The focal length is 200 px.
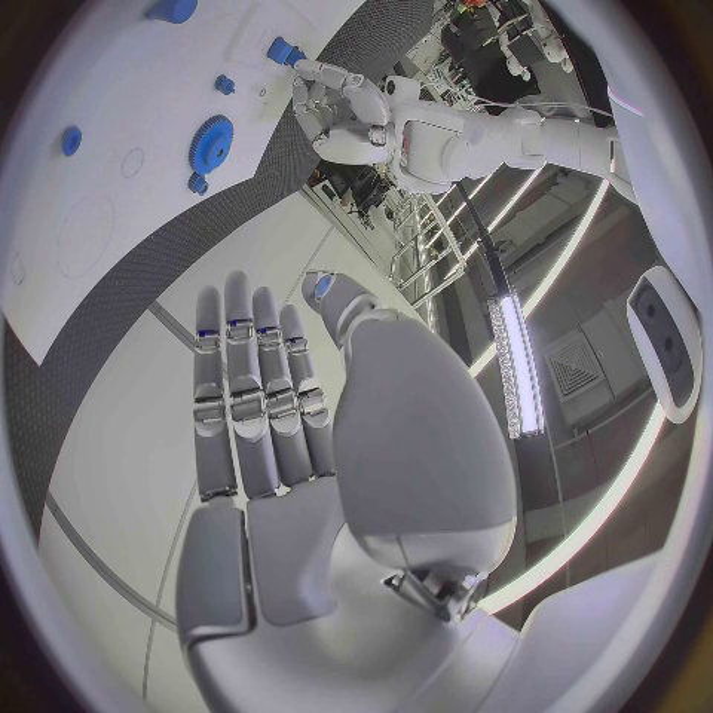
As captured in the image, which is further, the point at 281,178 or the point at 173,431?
the point at 173,431

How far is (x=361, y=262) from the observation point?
134.8 cm

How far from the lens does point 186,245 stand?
261 mm

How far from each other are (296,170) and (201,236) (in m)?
0.33

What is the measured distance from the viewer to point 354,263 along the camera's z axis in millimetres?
1341

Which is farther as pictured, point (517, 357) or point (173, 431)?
point (173, 431)

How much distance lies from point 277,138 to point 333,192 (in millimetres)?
1831

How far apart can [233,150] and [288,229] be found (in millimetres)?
1123

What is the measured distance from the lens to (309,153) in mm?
449

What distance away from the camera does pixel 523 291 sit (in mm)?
2224

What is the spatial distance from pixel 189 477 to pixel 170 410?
1.128 ft

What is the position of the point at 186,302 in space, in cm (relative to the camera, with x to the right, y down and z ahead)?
(-89.5, -23.9, 88.0)

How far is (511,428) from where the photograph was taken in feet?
1.52

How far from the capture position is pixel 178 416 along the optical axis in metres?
0.89

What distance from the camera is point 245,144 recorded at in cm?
21.0

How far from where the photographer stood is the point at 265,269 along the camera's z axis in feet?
3.74

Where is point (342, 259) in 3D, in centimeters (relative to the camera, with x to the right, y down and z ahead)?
(-5.0, -53.6, 132.8)

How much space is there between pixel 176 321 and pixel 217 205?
908mm

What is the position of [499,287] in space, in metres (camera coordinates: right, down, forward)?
(0.515, -0.191, 0.567)

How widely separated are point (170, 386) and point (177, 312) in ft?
1.09
